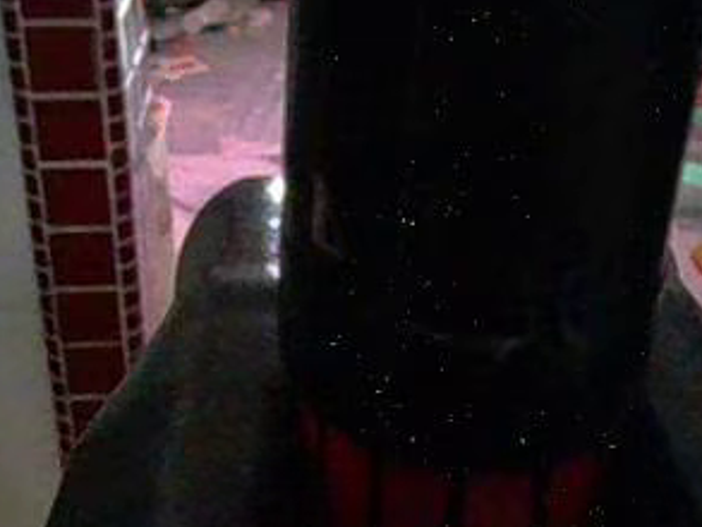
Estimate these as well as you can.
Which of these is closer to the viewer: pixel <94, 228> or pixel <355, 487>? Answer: pixel <355, 487>
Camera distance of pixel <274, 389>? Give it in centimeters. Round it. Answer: 6
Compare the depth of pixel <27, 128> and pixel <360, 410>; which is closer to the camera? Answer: pixel <360, 410>
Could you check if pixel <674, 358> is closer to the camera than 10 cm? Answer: Yes.
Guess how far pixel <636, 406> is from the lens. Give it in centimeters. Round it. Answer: 6
